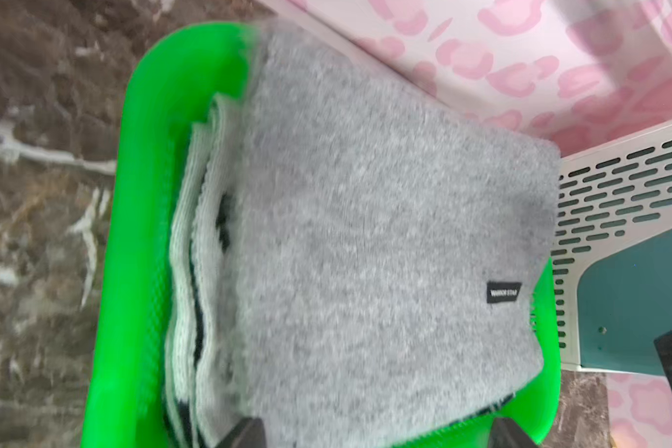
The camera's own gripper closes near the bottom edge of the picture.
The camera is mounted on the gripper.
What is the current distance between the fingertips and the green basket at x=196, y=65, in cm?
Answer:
19.2 centimetres
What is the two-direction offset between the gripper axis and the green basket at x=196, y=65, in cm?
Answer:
left by 9.8 centimetres, up by 9.0 centimetres
